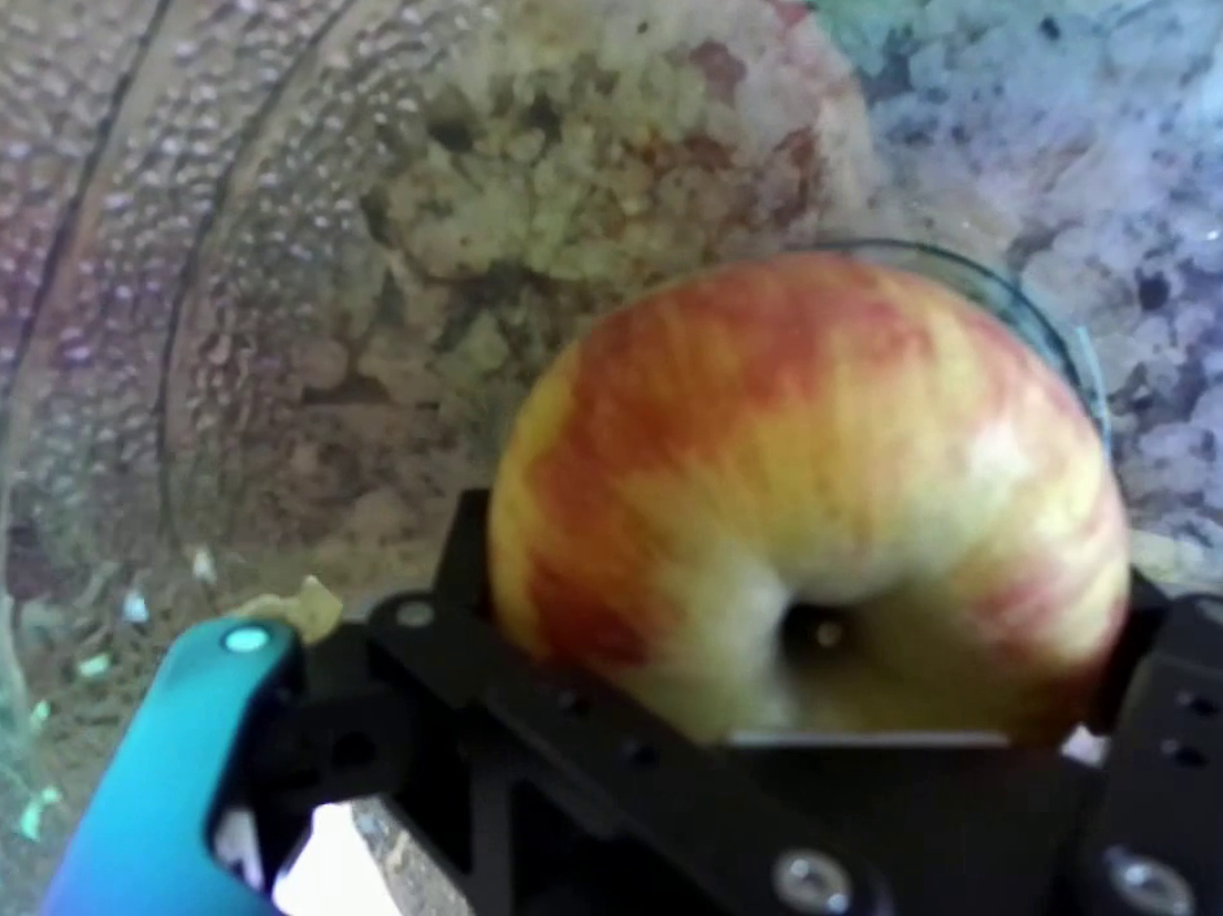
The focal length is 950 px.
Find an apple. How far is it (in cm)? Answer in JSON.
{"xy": [810, 543], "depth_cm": 10.6}
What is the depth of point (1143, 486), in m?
0.187
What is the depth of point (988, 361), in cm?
11.0
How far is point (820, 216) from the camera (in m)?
0.176
